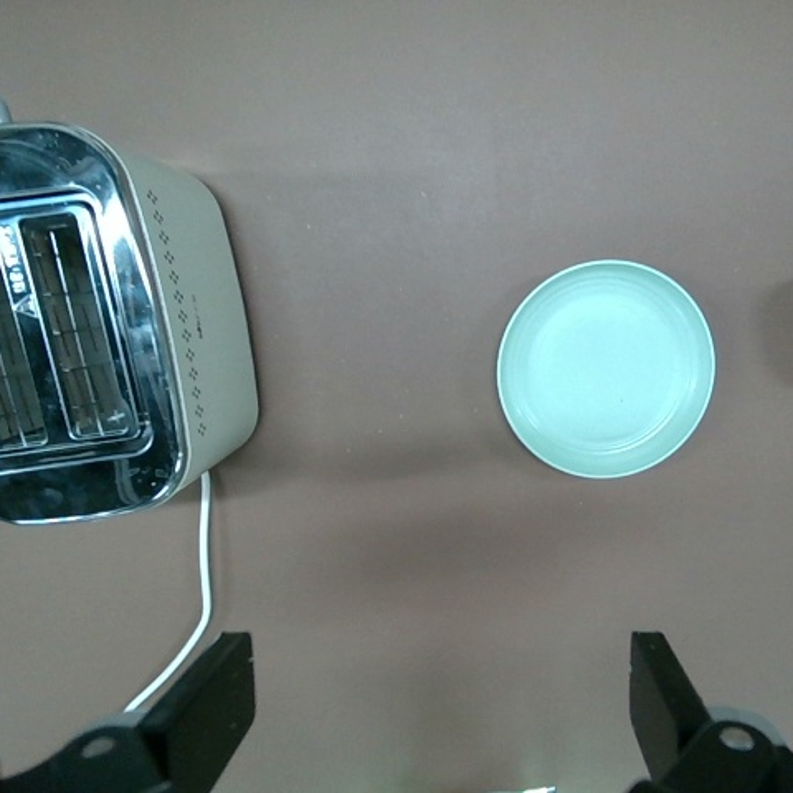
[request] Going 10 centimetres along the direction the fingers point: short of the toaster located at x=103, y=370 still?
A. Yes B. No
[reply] A. Yes
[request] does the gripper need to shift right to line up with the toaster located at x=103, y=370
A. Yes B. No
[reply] B. No
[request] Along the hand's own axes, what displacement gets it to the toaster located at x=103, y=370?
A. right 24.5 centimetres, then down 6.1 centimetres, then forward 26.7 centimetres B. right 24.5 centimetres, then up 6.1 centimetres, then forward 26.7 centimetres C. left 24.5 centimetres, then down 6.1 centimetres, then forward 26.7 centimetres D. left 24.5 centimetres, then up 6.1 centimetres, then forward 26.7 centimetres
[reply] D. left 24.5 centimetres, then up 6.1 centimetres, then forward 26.7 centimetres
